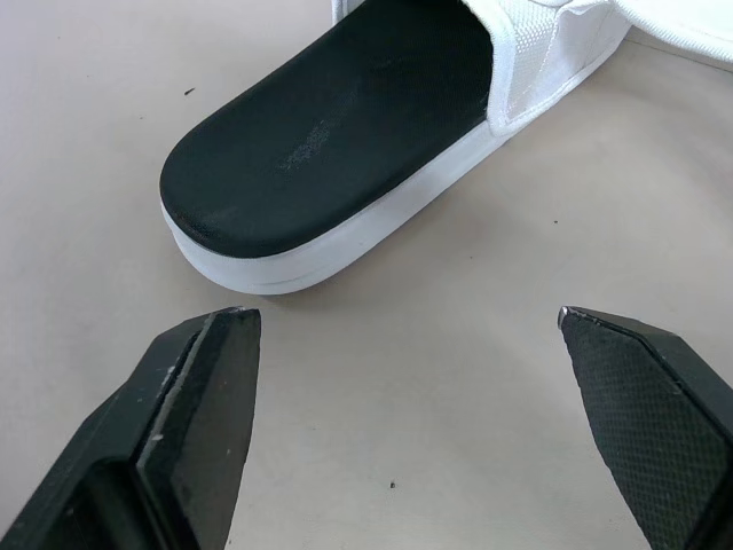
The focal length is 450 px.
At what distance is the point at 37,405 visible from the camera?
5.30 inches

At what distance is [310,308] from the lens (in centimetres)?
13.7

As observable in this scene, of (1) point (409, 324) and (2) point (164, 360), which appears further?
(1) point (409, 324)

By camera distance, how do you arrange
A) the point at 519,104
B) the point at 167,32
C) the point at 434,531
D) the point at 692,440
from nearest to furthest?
the point at 692,440, the point at 434,531, the point at 519,104, the point at 167,32

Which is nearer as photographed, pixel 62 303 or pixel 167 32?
pixel 62 303

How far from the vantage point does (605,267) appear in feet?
0.441

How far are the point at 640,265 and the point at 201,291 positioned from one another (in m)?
0.136

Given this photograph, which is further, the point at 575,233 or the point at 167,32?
the point at 167,32

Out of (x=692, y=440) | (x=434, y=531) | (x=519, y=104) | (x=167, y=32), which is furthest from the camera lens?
(x=167, y=32)

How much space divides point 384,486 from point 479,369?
40mm

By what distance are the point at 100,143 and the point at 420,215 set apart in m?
0.138

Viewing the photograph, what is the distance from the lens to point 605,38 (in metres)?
0.162

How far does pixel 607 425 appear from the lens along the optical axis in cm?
8.2

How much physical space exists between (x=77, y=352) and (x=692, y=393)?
159mm

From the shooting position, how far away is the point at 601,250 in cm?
13.7

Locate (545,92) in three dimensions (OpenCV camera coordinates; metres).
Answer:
(0.062, -0.064, 0.156)

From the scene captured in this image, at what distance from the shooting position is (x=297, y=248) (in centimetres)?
12.6

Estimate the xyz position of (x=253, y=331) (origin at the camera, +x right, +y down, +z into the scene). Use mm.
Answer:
(-23, 11, 91)

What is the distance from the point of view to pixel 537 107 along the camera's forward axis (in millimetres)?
158

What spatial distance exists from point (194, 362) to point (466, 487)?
0.078 meters

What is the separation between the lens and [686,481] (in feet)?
0.201

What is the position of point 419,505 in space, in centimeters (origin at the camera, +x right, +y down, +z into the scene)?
(1.3, 5.8, 11.1)

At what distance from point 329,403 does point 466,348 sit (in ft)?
0.136
